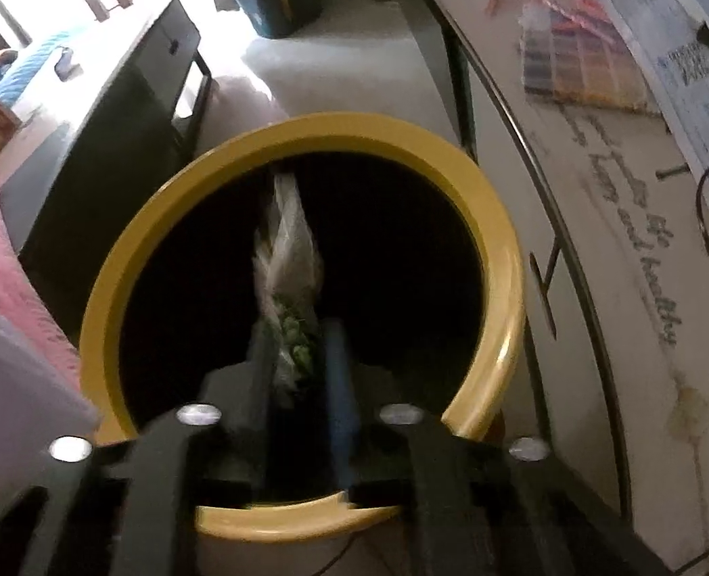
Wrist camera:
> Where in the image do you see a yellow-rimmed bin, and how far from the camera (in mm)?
(494,241), 197mm
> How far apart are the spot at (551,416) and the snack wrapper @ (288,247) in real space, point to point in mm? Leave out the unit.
442
